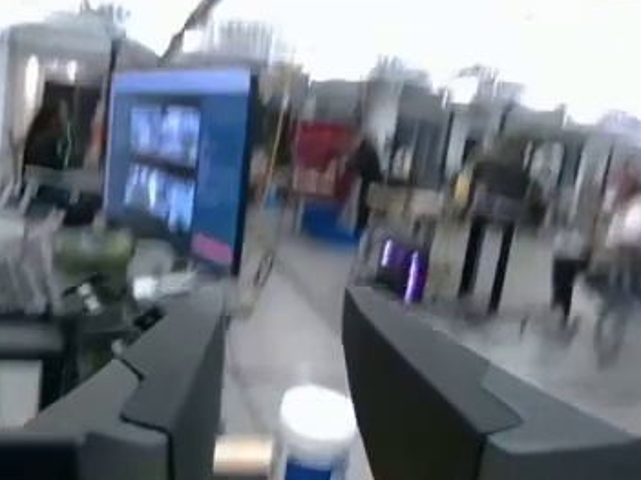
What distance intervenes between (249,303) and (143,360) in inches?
166.82

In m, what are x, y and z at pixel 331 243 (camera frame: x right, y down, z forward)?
(0.081, 0.030, 5.759)

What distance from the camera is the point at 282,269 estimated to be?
16.934 feet

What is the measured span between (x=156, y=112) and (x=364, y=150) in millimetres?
4281

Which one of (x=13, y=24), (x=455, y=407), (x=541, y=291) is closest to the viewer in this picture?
(x=455, y=407)

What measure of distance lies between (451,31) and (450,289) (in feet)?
7.590

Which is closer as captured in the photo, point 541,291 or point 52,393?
point 52,393

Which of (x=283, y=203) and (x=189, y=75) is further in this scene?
(x=283, y=203)

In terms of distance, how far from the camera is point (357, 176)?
18.469 feet

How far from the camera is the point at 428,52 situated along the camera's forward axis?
544.0 centimetres

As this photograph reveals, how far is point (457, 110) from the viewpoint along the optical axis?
549.4 centimetres

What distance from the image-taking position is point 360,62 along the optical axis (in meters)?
5.430

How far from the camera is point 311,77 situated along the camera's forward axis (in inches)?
213.63

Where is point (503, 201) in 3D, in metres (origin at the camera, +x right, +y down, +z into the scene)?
(1.514, -0.333, 5.282)

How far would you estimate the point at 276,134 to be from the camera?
5517mm

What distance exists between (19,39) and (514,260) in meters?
4.954

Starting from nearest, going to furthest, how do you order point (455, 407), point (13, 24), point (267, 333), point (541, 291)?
point (455, 407), point (267, 333), point (13, 24), point (541, 291)

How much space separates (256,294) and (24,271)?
298.9cm

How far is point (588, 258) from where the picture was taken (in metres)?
5.044

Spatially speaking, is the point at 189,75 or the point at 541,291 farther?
the point at 541,291

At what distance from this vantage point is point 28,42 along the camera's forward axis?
477.8 centimetres

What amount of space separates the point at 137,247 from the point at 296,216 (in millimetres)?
4279

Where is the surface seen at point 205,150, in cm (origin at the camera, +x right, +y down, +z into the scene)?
(-25.2, -19.5, 126.3)
